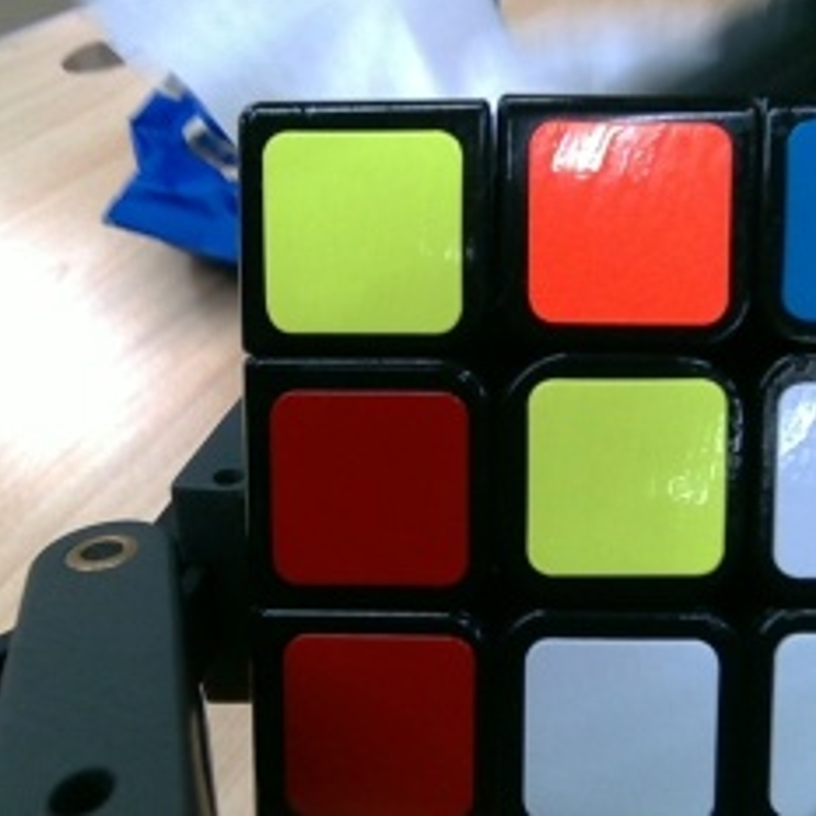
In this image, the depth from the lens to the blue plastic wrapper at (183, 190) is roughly 9.3 in.
